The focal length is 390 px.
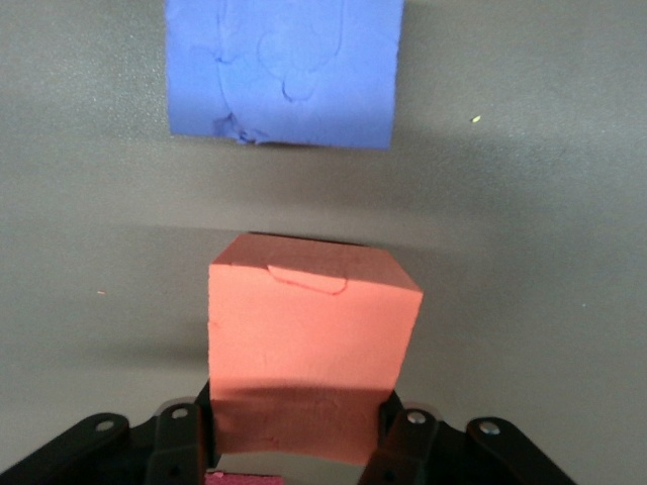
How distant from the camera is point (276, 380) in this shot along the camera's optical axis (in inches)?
4.90

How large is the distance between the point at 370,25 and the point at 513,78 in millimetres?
91

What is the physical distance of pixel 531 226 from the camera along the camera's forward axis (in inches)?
7.16

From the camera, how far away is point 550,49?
0.161m

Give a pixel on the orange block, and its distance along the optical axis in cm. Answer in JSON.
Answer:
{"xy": [308, 349], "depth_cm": 12.1}

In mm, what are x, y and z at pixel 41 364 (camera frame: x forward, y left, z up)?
(185, 135, -56)

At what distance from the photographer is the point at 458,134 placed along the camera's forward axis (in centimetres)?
16.8

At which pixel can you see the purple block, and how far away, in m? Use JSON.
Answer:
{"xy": [283, 69], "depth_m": 0.103}

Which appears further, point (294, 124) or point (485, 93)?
point (485, 93)

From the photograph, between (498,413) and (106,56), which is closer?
(106,56)

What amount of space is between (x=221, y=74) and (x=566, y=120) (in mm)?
149

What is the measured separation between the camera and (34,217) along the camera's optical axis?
16.6 centimetres

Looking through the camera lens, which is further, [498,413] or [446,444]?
[498,413]

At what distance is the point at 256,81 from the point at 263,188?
0.226 ft

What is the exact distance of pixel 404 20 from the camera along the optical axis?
154 mm

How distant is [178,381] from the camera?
19.2cm

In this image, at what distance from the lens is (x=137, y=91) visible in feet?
0.508

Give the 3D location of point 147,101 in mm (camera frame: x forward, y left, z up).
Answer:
(156, 72, 58)

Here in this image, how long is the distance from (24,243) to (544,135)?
23.1 centimetres
